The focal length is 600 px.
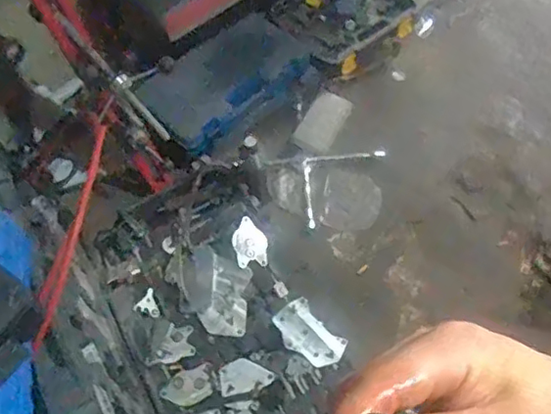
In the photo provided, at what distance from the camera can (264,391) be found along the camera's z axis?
130.6 centimetres

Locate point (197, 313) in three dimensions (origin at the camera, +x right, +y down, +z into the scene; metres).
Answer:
(-0.183, 0.249, 1.396)

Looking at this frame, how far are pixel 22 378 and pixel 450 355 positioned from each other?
0.713m

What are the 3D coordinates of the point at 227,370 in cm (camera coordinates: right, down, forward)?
(-10.7, 36.6, 133.6)

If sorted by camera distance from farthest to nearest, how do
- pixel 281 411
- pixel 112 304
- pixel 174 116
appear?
pixel 174 116, pixel 112 304, pixel 281 411

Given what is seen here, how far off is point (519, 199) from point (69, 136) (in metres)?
1.225

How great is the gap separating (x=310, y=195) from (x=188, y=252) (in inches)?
15.19

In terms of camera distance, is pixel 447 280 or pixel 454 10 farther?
pixel 454 10

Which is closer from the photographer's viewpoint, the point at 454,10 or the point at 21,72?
the point at 21,72

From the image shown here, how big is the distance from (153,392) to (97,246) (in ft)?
1.365

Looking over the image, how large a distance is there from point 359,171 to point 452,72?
17.63 inches

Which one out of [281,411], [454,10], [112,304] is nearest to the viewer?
[281,411]

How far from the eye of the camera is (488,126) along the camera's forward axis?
5.565 feet

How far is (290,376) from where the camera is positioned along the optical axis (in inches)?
51.66

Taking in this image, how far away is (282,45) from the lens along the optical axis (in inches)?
68.25

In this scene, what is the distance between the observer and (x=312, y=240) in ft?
5.043

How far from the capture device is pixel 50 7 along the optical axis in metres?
1.142

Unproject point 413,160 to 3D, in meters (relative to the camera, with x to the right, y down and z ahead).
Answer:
(0.381, -0.130, 1.650)

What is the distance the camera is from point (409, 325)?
4.687 ft

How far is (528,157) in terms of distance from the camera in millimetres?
1677

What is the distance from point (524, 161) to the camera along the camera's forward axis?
1.667m

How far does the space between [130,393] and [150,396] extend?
52mm

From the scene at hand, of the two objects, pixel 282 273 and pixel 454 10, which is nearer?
pixel 282 273
